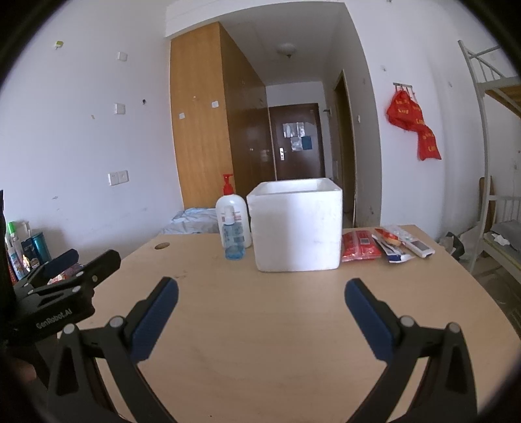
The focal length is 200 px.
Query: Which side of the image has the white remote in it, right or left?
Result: right
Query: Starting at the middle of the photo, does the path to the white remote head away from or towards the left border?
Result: away from
